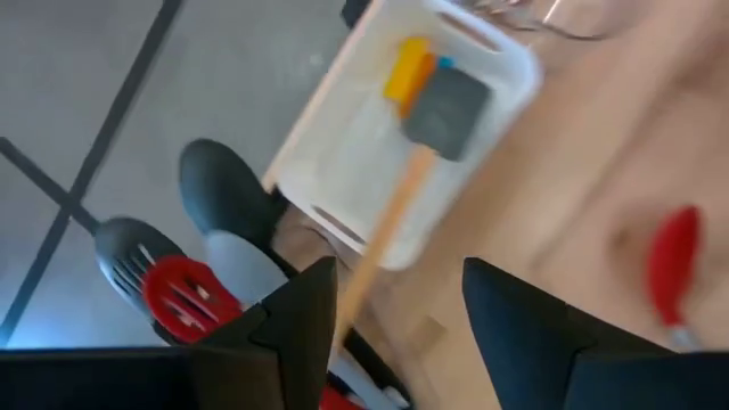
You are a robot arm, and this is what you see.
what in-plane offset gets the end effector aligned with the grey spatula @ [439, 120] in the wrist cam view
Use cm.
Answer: 5.4 centimetres right, 1.7 centimetres up
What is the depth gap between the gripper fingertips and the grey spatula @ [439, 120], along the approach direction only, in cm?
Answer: approx. 24.4 centimetres
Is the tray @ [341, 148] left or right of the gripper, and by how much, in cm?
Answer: 3.8 centimetres left
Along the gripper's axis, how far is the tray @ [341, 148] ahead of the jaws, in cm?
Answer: approx. 28.1 centimetres
